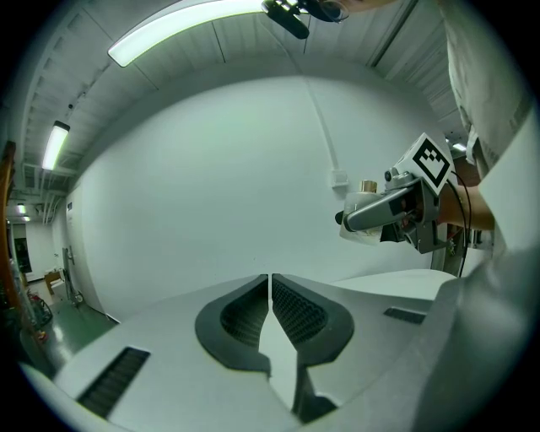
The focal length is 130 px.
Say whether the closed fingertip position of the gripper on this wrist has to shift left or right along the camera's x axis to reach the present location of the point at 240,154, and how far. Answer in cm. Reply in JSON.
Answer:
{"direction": "left", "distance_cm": 18.0}

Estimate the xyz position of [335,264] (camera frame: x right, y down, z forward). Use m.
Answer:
(0.373, 0.285, 0.661)

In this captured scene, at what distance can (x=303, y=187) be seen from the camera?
661 mm

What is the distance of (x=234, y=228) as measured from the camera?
67.4 centimetres

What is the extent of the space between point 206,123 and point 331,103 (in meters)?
0.840

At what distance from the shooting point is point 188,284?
68.9cm

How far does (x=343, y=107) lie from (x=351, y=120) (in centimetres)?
11.2

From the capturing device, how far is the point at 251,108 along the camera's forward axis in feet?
2.160

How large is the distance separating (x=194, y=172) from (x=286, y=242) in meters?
0.672

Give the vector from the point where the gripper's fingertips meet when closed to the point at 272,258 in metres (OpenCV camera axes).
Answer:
(0.005, 0.183, 0.561)

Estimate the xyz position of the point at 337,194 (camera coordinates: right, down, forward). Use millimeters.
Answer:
(375, -116, 656)

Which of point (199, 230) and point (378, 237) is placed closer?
point (378, 237)

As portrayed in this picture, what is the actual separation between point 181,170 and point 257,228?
598mm

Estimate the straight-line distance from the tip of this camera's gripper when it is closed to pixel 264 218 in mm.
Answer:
562

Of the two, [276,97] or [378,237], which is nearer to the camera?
[378,237]

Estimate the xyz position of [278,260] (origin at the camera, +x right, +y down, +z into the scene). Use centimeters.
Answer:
(4.0, 24.6, 67.0)

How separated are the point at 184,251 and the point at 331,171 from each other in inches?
38.92

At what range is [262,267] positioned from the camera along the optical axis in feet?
2.208

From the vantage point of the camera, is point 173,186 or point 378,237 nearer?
point 378,237

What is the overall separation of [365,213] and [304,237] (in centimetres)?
55.1

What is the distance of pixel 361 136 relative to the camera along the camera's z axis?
0.647m

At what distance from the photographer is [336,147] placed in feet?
2.140

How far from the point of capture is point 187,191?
677 mm

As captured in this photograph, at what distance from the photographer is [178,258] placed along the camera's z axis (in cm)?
68.8

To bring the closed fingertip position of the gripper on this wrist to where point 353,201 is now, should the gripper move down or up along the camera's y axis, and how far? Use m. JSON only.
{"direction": "up", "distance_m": 0.074}
